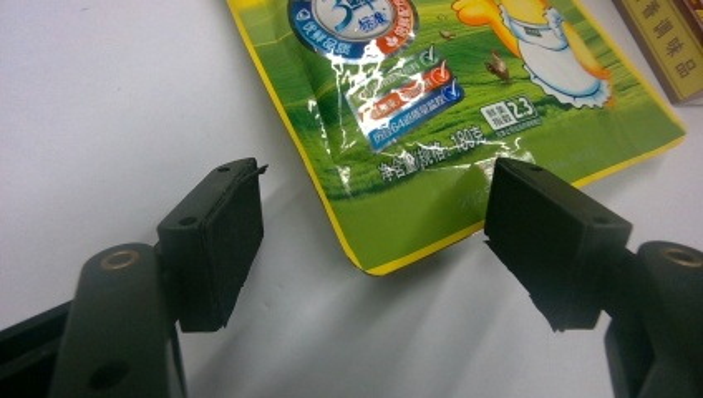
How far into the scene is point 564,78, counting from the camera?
The estimated depth of point 564,78 from the camera is 4.8 inches.
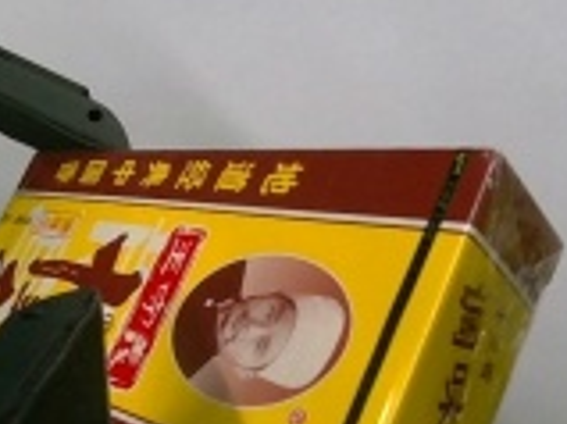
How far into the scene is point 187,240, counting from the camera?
The estimated depth of point 187,240 from the camera is 5.1 inches.
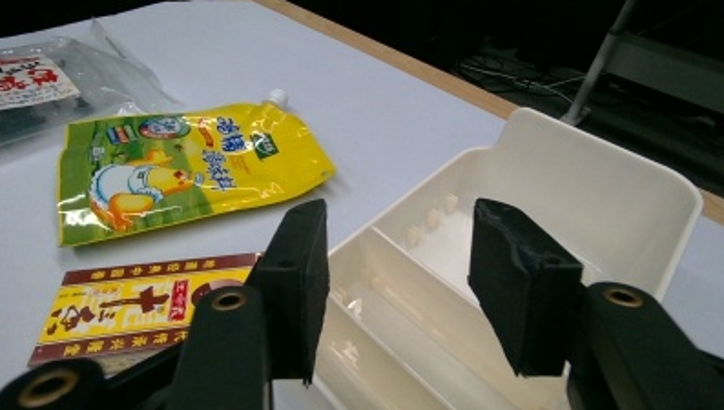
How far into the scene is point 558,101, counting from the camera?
The estimated depth of point 558,101 from the camera is 70.3 inches.
